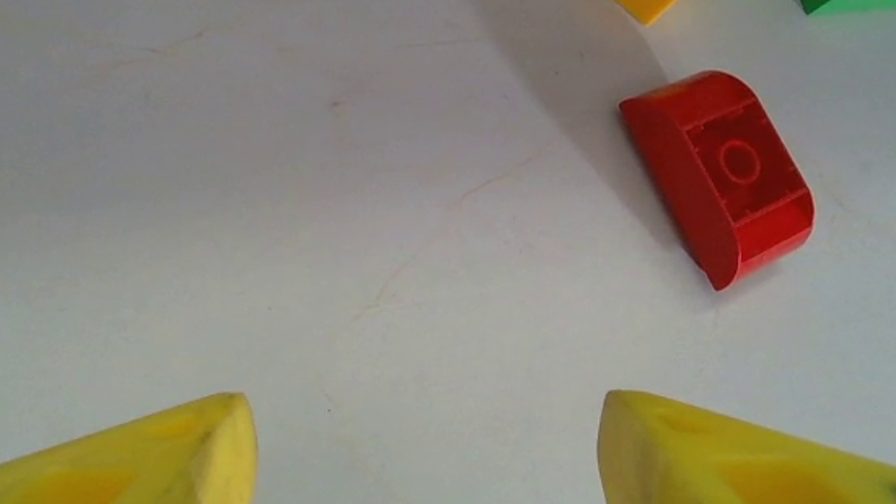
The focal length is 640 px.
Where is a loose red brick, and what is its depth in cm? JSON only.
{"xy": [722, 173], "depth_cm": 18.1}
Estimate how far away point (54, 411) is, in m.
0.145
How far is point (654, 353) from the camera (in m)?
0.184
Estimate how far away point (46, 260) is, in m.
0.154
